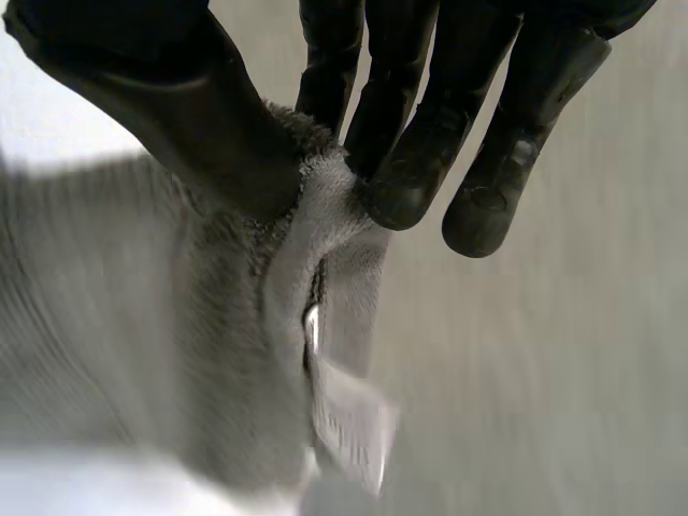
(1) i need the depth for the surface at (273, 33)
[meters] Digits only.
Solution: 0.59
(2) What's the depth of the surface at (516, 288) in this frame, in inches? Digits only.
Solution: 23
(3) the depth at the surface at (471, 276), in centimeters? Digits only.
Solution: 59
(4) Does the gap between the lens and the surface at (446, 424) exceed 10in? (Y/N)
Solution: Y.
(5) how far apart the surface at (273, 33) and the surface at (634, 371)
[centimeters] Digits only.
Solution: 67
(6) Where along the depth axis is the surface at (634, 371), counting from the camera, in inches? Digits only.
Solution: 22
